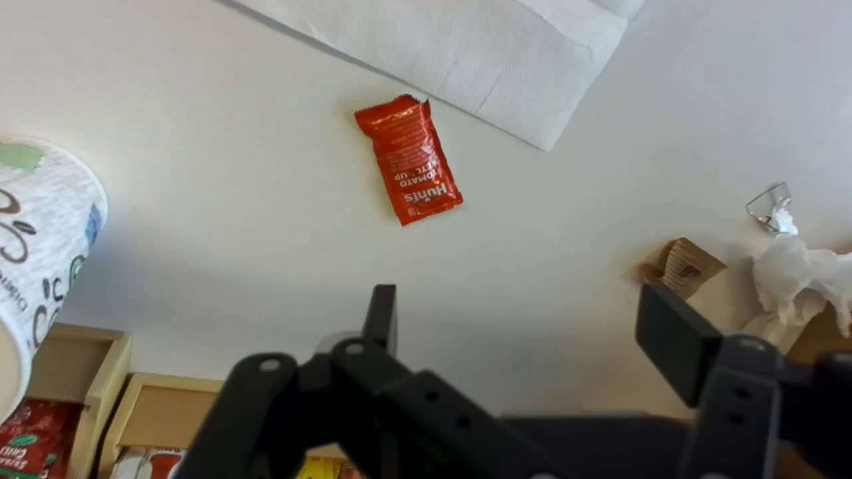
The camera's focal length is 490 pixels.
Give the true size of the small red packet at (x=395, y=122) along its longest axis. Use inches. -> Around 2.5 inches
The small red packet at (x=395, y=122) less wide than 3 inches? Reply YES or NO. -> YES
